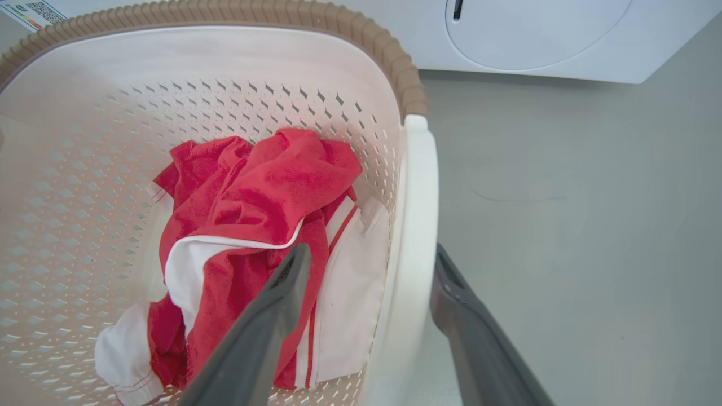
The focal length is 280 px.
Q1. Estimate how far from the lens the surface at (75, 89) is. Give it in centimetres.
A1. Around 18.0 cm

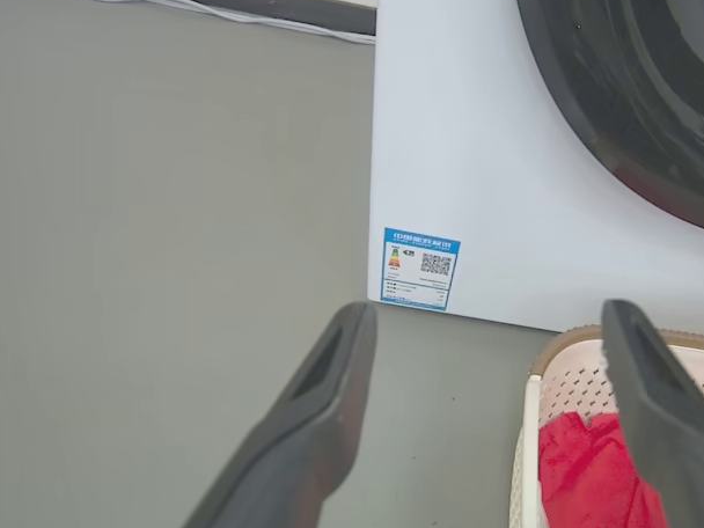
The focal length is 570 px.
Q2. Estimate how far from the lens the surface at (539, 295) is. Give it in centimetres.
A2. Around 51.6 cm

